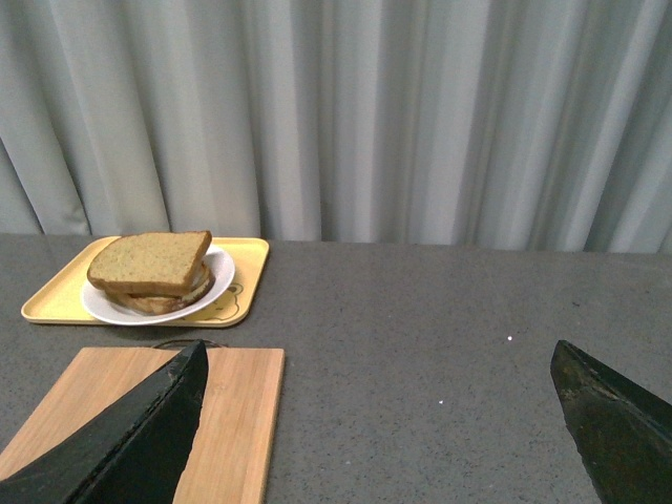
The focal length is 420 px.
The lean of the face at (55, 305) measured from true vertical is 89°.
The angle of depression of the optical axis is 29°.
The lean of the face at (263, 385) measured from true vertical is 88°.
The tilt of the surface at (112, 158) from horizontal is 82°.
